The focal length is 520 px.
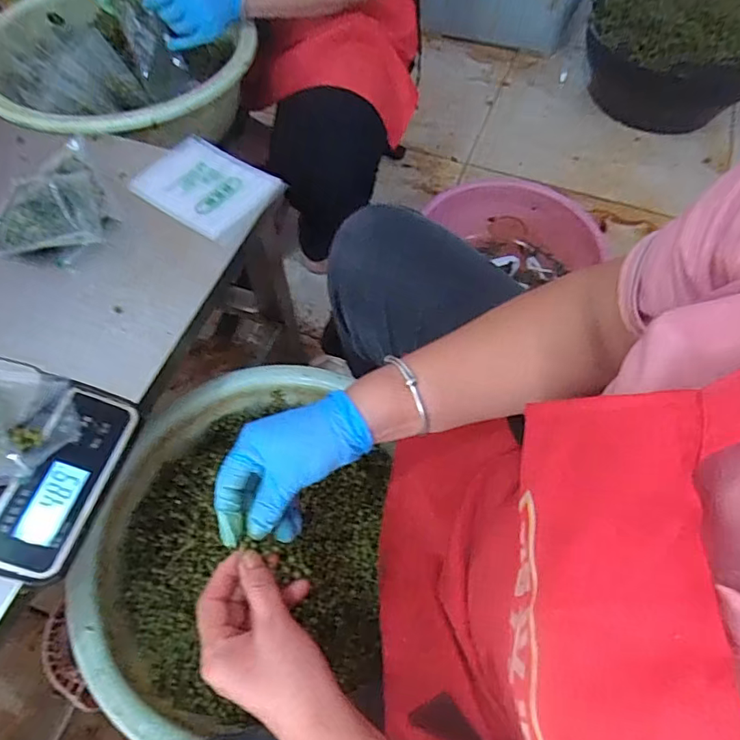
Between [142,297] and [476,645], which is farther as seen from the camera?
[142,297]

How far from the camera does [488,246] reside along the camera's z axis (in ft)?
3.801

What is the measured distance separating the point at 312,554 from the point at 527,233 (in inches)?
33.92

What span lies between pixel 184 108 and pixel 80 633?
1.984ft

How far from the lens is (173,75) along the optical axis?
0.747 metres

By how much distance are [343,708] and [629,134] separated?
1.522 m

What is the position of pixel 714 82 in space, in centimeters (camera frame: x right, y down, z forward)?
(85.0, -70.9, 128.1)

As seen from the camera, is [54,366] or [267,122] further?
[267,122]

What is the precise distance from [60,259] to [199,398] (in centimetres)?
20.4

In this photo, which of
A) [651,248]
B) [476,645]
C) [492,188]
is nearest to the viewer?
[651,248]

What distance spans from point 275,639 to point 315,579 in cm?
19.4

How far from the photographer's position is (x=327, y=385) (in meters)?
0.610

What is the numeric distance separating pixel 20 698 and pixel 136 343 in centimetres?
59.9

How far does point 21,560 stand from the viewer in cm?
38.2

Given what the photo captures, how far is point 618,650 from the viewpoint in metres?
0.204

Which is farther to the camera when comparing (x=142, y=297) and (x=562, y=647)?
(x=142, y=297)

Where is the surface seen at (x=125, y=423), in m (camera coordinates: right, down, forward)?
(-0.209, 0.046, 0.444)

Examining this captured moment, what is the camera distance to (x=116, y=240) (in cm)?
55.4

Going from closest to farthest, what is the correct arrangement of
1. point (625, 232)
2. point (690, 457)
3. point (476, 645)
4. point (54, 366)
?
point (690, 457) → point (476, 645) → point (54, 366) → point (625, 232)

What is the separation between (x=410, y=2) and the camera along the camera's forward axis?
2.625 feet

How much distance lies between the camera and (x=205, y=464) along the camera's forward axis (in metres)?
0.578

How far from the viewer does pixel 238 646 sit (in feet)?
1.085

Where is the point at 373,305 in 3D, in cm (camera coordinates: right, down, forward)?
(0.4, -6.5, 52.8)
